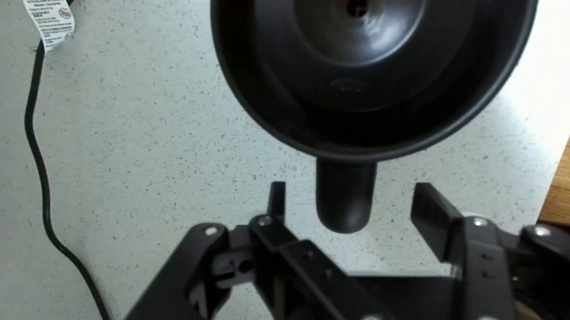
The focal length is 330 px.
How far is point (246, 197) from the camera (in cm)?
34.5
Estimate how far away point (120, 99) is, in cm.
35.9
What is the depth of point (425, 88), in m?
0.133
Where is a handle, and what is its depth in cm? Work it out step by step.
Location: (347, 199)
Opposite edges: (315, 195), (372, 198)
Size in pixels = √((372 - 315)² + (198 - 195)²) = 57 px
Actual size ≈ 2.8 cm
Depth = focal length · actual size / size in pixels = 330 · 2.8 / 57 = 16.2 cm
